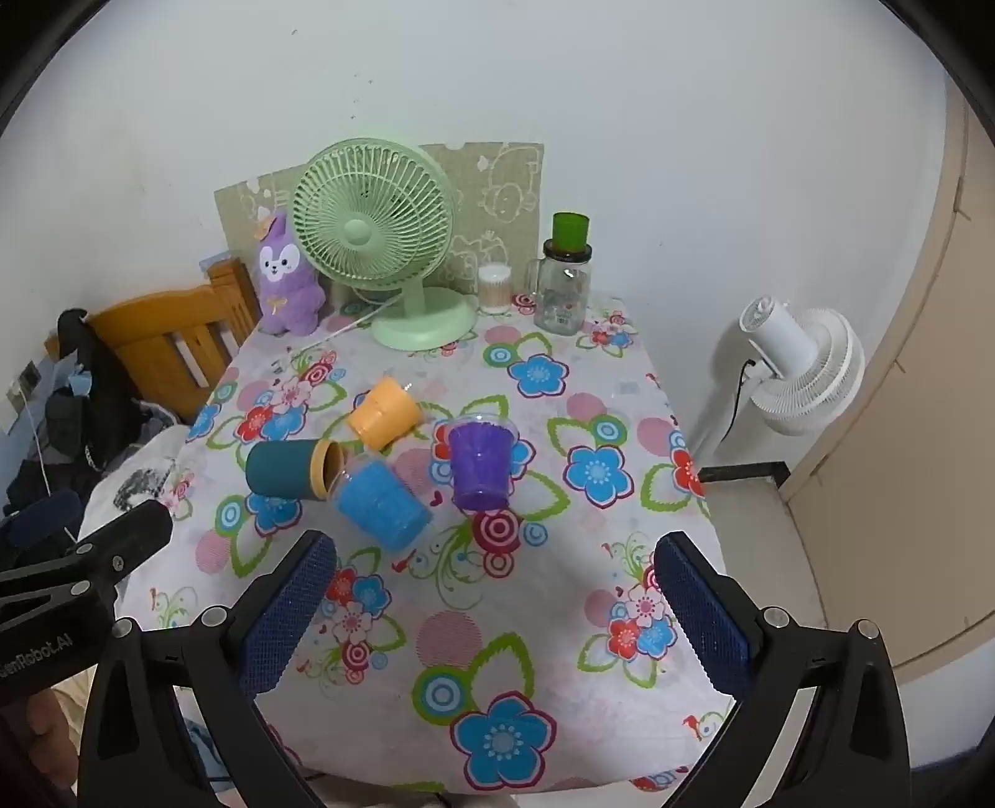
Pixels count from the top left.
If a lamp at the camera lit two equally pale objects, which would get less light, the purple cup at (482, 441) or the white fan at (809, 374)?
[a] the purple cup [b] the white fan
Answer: b
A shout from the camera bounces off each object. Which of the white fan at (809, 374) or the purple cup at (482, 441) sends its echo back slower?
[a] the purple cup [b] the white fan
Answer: b
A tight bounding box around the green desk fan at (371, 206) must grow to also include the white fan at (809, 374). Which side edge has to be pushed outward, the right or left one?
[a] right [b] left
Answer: a
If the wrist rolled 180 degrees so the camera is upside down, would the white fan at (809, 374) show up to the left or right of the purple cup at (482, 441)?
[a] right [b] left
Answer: b
